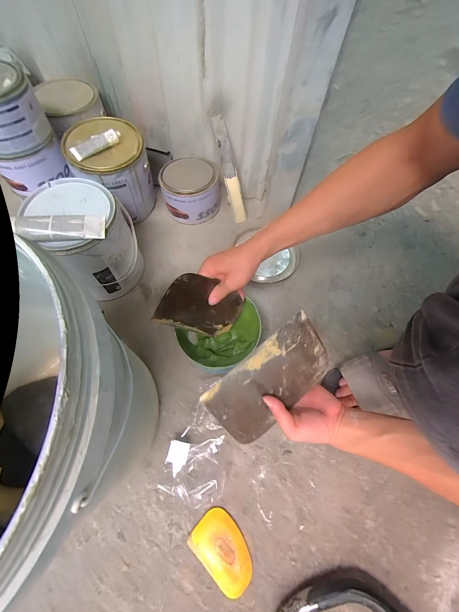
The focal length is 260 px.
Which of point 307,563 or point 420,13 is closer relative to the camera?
point 307,563

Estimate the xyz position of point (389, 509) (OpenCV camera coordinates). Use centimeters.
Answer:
(25.6, 32.6, 41.4)

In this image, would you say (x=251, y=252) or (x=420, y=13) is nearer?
(x=251, y=252)

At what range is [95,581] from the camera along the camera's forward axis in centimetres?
37.5

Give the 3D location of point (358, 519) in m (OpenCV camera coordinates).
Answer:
(0.205, 0.339, 0.409)

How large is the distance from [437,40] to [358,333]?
1496mm

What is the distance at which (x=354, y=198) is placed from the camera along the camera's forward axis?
34.4 centimetres

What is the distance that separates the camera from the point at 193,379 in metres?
0.489

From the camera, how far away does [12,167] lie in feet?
1.588

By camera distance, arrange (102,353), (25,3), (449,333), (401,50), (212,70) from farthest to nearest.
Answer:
(401,50)
(25,3)
(212,70)
(102,353)
(449,333)

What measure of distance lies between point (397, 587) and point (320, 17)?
799 millimetres

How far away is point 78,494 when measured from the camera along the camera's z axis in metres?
0.158

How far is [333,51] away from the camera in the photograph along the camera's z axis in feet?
1.187

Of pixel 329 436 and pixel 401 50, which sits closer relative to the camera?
pixel 329 436

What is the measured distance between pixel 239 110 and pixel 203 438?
630 millimetres

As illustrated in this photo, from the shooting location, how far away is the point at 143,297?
0.559m

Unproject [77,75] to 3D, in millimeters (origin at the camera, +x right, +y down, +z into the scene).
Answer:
(-359, -546, 612)

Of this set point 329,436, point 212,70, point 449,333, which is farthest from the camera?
point 212,70

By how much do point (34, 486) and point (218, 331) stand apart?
0.382 metres

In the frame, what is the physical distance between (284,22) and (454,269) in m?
0.594

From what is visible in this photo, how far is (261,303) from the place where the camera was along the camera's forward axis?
21.88 inches

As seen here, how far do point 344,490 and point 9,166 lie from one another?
0.825 m

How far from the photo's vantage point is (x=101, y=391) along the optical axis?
179mm
